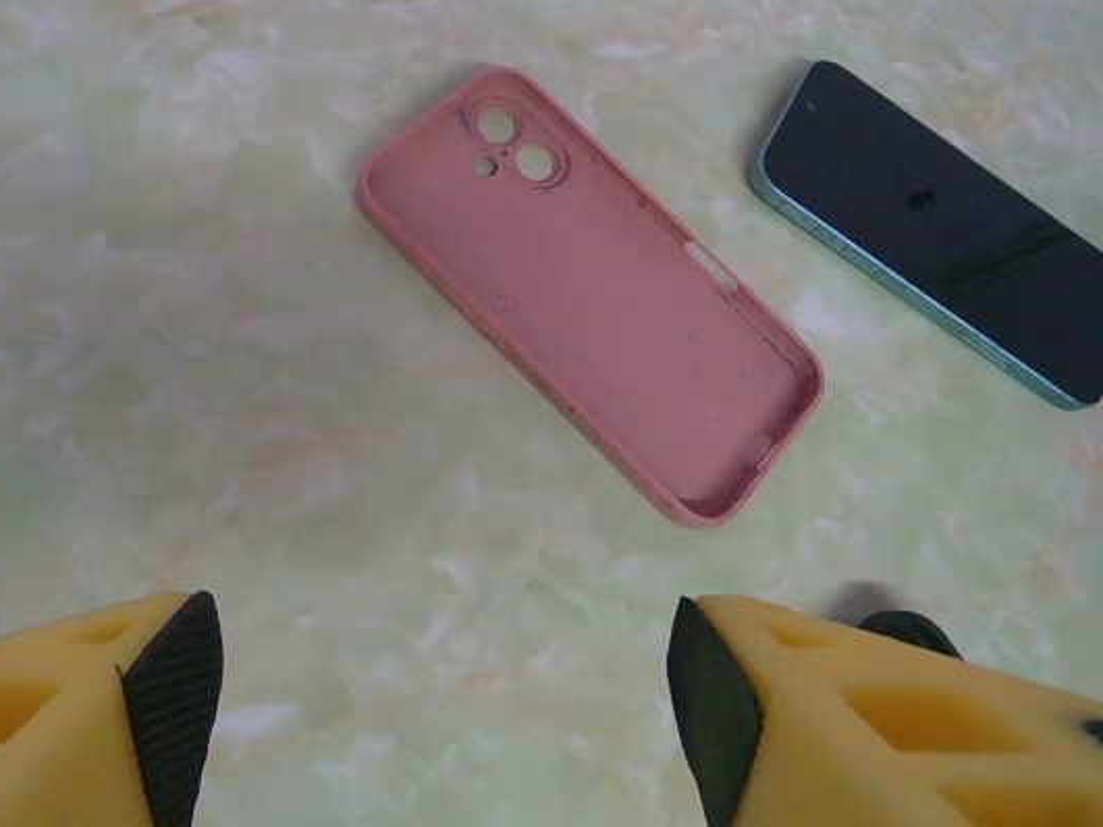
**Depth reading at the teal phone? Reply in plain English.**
It's about 29.1 cm away.

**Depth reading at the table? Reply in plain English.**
It's about 22.6 cm away.

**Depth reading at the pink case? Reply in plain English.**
It's about 25.1 cm away.

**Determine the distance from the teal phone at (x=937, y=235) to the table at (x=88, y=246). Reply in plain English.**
Roughly 28.5 cm.

